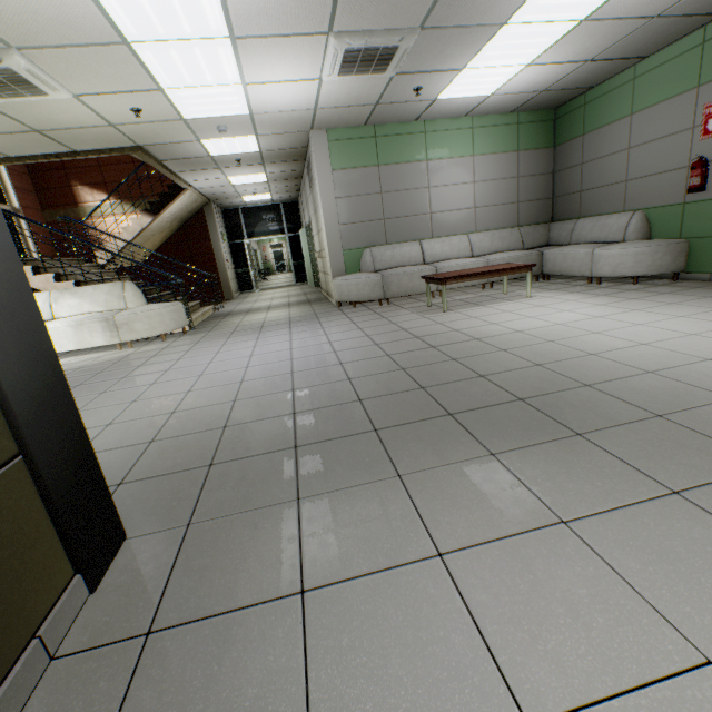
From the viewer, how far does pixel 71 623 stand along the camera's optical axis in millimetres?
1213

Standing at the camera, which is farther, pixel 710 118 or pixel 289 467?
pixel 710 118

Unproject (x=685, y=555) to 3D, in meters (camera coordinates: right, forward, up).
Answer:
(1.08, 1.16, -0.65)

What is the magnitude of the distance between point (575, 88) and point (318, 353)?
675cm

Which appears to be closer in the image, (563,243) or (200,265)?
(563,243)

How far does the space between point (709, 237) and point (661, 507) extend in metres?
5.80

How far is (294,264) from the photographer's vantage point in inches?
581

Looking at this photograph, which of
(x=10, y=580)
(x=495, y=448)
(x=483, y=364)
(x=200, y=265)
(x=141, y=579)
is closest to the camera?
(x=10, y=580)

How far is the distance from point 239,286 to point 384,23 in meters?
12.0

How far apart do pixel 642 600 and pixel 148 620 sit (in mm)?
1557

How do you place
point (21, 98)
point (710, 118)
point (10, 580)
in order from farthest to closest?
1. point (710, 118)
2. point (21, 98)
3. point (10, 580)

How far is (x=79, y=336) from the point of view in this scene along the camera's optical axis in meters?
5.77

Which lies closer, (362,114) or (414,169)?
(362,114)

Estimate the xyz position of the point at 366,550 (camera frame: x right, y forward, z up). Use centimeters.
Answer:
(4, 135, -74)

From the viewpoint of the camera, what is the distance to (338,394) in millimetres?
2875

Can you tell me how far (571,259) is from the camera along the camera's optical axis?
21.0ft

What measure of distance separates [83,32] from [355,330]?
13.1 ft

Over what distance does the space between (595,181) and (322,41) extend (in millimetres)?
5629

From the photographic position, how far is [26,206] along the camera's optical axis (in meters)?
10.4

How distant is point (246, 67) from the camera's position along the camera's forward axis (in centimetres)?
417

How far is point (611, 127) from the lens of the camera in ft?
20.3

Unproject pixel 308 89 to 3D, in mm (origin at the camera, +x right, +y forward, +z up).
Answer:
(-656, 4941, 3698)

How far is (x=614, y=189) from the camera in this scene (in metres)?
6.34
